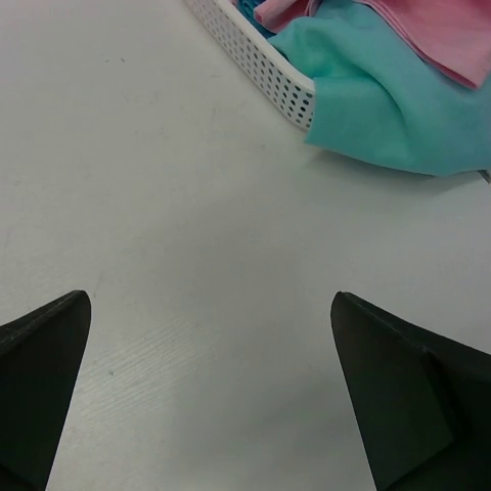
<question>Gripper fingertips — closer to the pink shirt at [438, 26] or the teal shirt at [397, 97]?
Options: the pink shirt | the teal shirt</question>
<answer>the teal shirt</answer>
